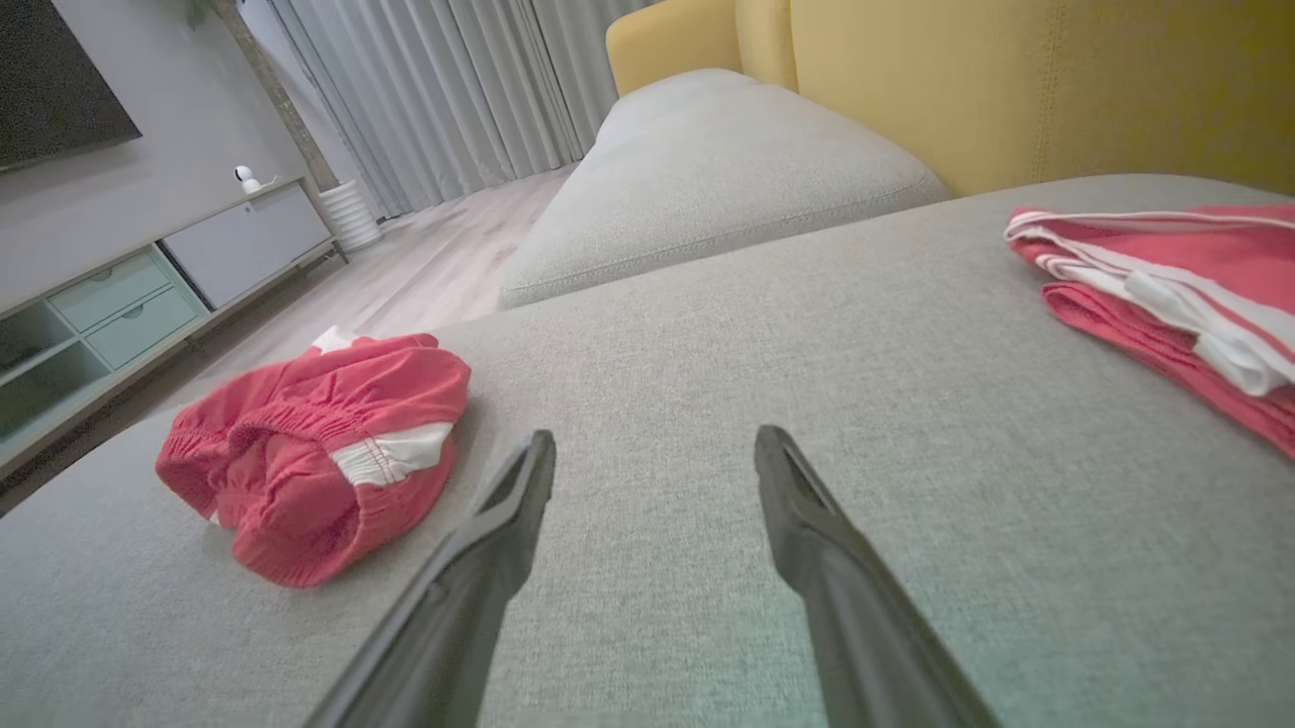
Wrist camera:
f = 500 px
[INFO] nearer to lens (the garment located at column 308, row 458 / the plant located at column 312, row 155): garment
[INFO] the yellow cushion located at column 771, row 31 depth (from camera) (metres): 1.4
